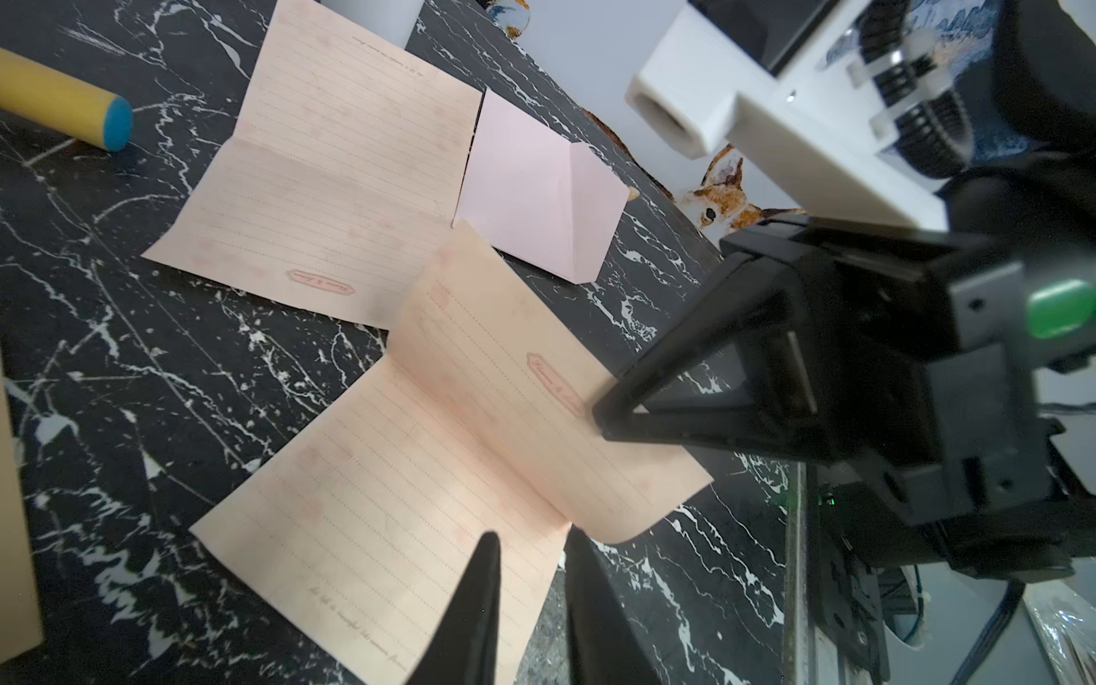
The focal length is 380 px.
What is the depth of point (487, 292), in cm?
15.4
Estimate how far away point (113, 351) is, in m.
0.15
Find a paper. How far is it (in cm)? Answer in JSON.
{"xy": [458, 446], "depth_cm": 20.6}
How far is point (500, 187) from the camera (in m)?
0.34
